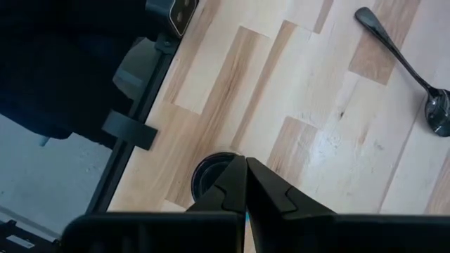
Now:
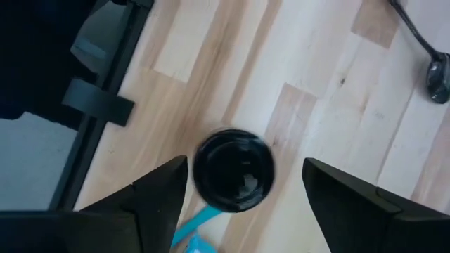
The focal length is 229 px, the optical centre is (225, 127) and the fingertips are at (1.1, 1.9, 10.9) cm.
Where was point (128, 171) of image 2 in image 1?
[149, 187]
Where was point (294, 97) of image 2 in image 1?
[296, 128]
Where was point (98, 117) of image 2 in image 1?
[128, 142]
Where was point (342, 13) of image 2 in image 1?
[340, 54]
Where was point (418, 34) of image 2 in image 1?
[413, 72]
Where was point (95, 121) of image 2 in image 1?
[125, 145]
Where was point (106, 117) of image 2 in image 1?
[134, 142]
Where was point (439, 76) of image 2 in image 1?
[439, 110]
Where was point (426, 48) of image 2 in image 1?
[422, 85]
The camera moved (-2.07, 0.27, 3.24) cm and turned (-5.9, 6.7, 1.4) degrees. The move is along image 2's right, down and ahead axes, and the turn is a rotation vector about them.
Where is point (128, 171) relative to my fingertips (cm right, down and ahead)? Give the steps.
Match in image 1: (149, 187)
Lens distortion: small
Corrected for the turn = (149, 187) rotated by (5.9, -6.7, -1.4) degrees = (121, 167)
Parallax in x = 121 − 128 = -7 px, too small to triangulate
Depth ≈ 21.2 cm
Right of the camera = (x − centre x) × depth ÷ focal length = (128 − 225) × 21.2 ÷ 229 = -9.0 cm
Down from the camera = (y − centre y) × depth ÷ focal length = (171 − 127) × 21.2 ÷ 229 = 4.1 cm
From the fingertips = (right, down, depth) − fingertips = (-9.0, 4.1, 21.2) − (1.1, 1.9, 10.9) = (-10.1, 2.2, 10.3) cm
Would closing now pinch that exact spot? no
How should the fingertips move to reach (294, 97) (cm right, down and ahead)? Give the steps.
Match in image 1: (296, 128)
Lens distortion: small
Corrected for the turn = (296, 128) rotated by (5.9, -6.7, -1.4) degrees = (268, 103)
Parallax in x = 268 − 294 = -26 px
Pixels from centre = 268 − 225 = 43 px
Depth = (focal length × move right − pixels from centre × move ahead) ÷ parallax = (229 × (-2.07) − 43 × 3.24) ÷ (-26) = (-474.03 − 139.32) ÷ (-26) = -613.35 ÷ (-26) = 23.6 cm
Right of the camera = (x − centre x) × depth ÷ focal length = (294 − 225) × 23.6 ÷ 229 = 7.1 cm
Down from the camera = (y − centre y) × depth ÷ focal length = (97 − 127) × 23.6 ÷ 229 = -3.1 cm
From the fingertips = (right, down, depth) − fingertips = (7.1, -3.1, 23.6) − (1.1, 1.9, 10.9) = (6.0, -5.0, 12.7) cm
Would closing now pinch that exact spot? no
